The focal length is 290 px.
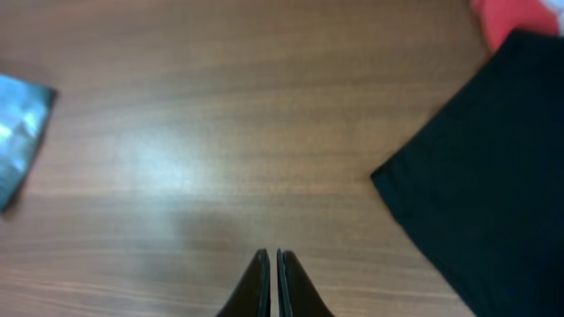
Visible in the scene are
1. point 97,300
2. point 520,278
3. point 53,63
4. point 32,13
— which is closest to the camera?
point 520,278

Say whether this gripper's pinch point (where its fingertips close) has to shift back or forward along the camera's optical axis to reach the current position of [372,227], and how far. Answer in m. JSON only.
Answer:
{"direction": "forward", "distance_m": 0.266}

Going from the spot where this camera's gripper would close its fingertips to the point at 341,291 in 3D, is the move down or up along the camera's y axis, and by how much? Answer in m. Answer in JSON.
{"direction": "down", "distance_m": 0.132}

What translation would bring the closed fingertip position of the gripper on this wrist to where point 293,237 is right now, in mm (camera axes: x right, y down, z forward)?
(20, 71, 284)

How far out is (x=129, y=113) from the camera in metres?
0.473

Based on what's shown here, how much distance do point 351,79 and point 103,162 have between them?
412 millimetres

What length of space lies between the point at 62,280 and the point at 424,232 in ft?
1.752

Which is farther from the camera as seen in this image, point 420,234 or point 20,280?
point 20,280

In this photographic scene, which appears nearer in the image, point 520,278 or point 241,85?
point 520,278

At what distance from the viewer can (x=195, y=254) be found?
40.4cm

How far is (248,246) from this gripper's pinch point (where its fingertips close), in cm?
31.1

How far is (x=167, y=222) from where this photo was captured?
42.2 cm

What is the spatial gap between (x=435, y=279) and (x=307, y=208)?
0.564 feet

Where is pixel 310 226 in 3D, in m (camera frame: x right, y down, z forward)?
(0.041, 0.091, 0.377)

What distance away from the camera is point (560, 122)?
0.316 meters

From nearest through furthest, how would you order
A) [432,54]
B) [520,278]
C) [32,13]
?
[520,278]
[432,54]
[32,13]

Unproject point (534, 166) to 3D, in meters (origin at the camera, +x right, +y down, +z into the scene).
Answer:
(0.291, 0.011, 0.323)

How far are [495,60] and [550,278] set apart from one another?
0.845 ft

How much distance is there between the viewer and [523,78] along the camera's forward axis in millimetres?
334

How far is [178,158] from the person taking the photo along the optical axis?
0.438m

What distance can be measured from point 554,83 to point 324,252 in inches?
12.89

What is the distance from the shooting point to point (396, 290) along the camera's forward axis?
342 millimetres

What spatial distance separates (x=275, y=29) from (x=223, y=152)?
0.207 metres

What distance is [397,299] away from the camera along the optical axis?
340mm

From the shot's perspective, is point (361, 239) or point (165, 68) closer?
point (361, 239)

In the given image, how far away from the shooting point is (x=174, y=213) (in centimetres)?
42.3

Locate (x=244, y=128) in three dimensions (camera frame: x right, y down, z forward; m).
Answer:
(-0.051, -0.043, 0.423)
